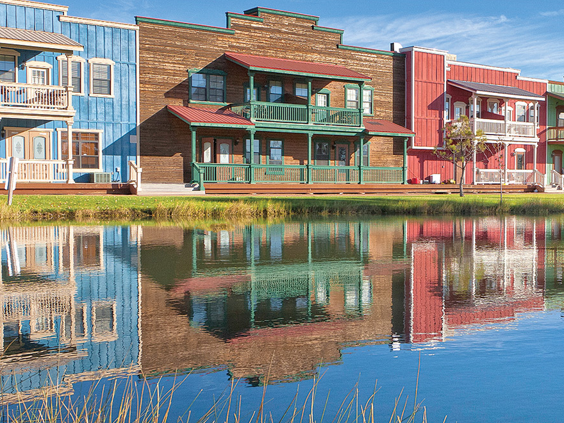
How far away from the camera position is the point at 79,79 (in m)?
33.1

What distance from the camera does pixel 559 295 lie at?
11.2 meters

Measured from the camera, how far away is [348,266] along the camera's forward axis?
14.2 meters

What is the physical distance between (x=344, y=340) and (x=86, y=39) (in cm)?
2807

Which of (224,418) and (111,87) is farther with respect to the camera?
(111,87)

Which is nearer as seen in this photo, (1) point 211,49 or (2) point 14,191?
(2) point 14,191

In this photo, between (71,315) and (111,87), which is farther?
(111,87)

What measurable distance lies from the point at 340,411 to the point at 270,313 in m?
4.12

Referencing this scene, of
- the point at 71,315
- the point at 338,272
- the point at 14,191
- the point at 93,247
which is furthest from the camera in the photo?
the point at 14,191

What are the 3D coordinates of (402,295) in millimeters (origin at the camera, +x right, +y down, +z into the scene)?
(1802, 1252, 11122)

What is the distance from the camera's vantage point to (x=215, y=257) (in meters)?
15.4

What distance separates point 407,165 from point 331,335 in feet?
115

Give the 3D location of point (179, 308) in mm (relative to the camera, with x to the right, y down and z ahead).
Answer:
(-1341, 1273, 9874)

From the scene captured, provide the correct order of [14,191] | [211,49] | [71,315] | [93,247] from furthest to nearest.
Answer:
[211,49] → [14,191] → [93,247] → [71,315]

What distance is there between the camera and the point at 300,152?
1541 inches

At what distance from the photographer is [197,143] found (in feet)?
117

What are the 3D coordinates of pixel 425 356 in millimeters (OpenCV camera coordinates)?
(1460, 1465, 7511)

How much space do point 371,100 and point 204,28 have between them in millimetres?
10774

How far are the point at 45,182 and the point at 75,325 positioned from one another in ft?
75.0

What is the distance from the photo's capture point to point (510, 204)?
3354 centimetres

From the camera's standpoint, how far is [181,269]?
13487mm

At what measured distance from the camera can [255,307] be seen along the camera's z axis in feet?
33.4

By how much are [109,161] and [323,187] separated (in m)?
10.2
